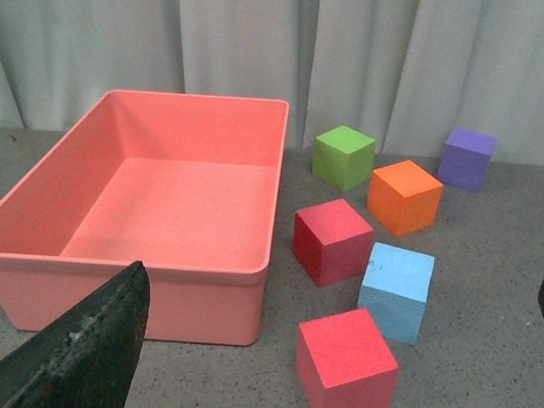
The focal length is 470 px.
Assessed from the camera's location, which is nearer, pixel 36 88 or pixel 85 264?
pixel 85 264

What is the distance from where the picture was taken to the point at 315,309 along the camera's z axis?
457 mm

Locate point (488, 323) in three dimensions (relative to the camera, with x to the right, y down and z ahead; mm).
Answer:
(211, 117, 445)

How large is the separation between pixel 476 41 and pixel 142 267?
652 mm

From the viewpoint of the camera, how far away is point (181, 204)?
0.591m

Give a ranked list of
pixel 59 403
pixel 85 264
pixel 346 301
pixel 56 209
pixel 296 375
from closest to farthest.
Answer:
pixel 59 403 → pixel 85 264 → pixel 296 375 → pixel 346 301 → pixel 56 209

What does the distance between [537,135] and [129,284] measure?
73.3 centimetres

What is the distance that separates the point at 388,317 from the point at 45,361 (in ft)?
1.234

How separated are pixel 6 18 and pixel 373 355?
69.0 cm

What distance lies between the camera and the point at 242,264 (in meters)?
0.502

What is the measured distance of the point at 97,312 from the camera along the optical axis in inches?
3.21

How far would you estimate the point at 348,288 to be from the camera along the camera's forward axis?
481mm

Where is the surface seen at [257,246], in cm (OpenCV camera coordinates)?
(-1.5, 4.7, 52.8)

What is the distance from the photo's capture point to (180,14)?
641mm

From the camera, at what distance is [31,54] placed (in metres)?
0.714

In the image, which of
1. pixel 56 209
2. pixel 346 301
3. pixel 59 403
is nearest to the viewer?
pixel 59 403

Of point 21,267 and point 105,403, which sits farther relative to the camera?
point 21,267

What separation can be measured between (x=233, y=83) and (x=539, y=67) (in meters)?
0.432

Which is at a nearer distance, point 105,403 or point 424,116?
point 105,403

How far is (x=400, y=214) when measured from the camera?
53.3cm

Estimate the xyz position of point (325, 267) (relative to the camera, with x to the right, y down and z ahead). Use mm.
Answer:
(54, 63, 463)

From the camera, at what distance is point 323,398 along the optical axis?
33.1 cm

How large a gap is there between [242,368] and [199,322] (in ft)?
0.179
